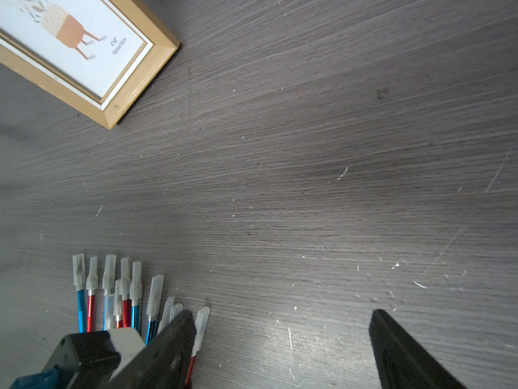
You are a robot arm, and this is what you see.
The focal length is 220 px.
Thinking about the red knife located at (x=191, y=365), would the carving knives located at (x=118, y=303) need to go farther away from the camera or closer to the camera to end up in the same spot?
closer
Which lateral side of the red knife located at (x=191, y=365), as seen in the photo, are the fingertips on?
right
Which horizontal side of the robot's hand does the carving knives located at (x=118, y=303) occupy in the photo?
left
